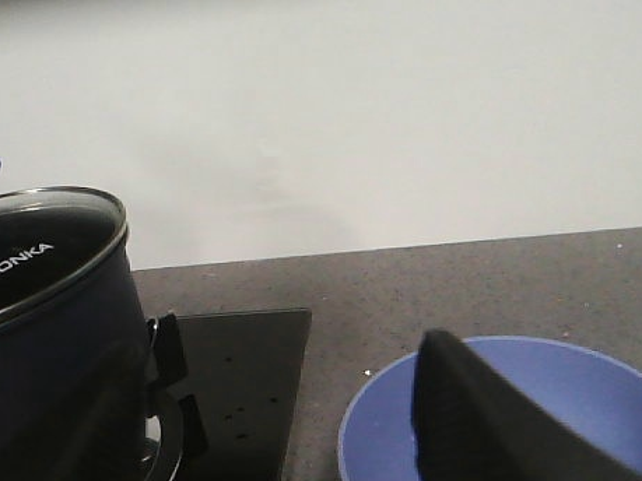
**Question:** what's the forward distance to the light blue bowl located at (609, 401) from the fingertips along the tool axis
Use a full sentence.
**Answer:** For the fingertips to be even with the light blue bowl, the arm must advance 17.2 cm.

**Question:** Aligning with the light blue bowl. Lateral correction? Vertical correction? Use a full sentence.
**Answer:** The planar move that aligns the end effector with the light blue bowl is 15.6 cm right and 13.5 cm down.

